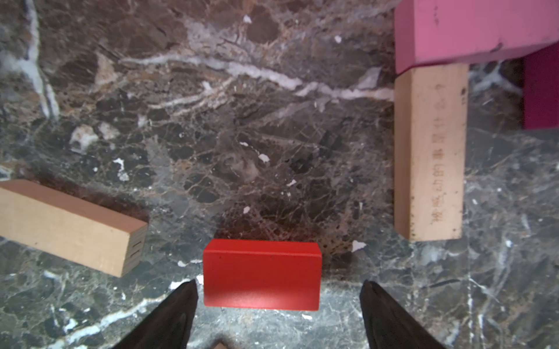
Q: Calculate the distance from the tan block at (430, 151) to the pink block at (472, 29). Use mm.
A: about 49 millimetres
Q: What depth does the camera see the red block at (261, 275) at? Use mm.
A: about 95 millimetres
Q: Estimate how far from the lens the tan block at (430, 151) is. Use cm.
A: about 9.1 centimetres
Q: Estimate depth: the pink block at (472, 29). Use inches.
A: about 3.3 inches
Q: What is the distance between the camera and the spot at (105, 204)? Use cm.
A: about 11.2 centimetres
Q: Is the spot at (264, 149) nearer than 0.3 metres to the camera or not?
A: yep
